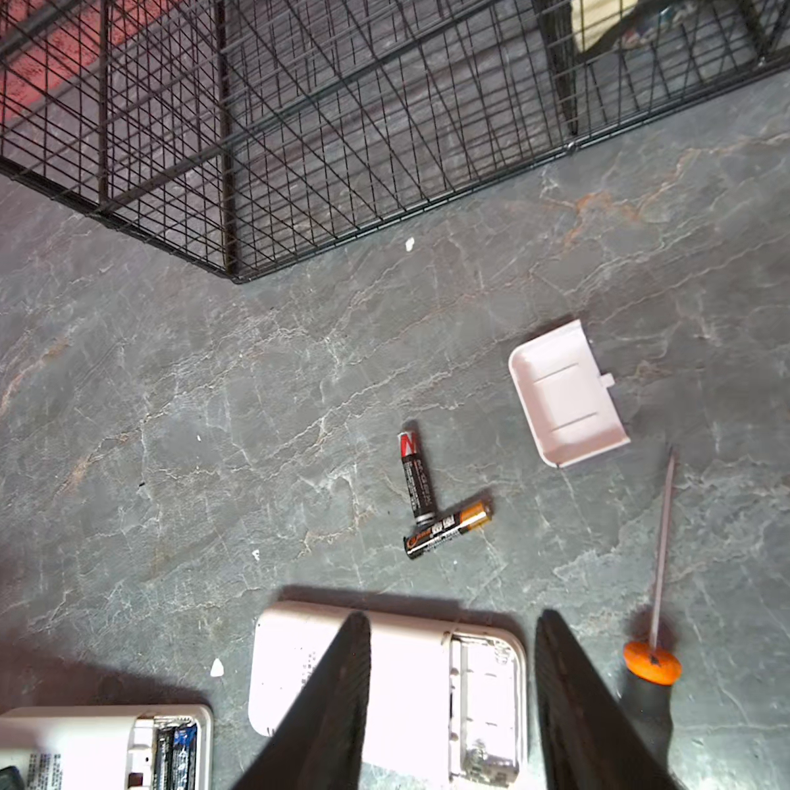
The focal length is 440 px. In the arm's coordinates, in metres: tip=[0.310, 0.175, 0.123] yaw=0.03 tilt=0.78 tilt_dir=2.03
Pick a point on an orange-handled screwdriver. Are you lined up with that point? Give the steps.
Orange-handled screwdriver: at (652, 667)
Where the gripper would land if lowered straight down: (538, 561)
Gap right in the image ≈ 0.042 m
Gap up in the image ≈ -0.030 m
Image right, in the arm's axes = (cos(yaw), sin(yaw)) = (cos(0.03), sin(0.03)) = (1.000, 0.030)
Image up, in the arm's axes = (-sin(yaw), cos(yaw)) = (-0.030, 1.000)
Move = gap right × image right + gap up × image up = 0.042 × (1.000, 0.030) + (-0.030) × (-0.030, 1.000) = (0.043, -0.029) m
Goal = tip + move = (0.310, 0.175) + (0.043, -0.029) = (0.353, 0.146) m
Length of the move = √(0.043² + (-0.029)²) = 0.052 m
Lined up (within 0.02 m)? 0.052 ≥ 0.02, so no
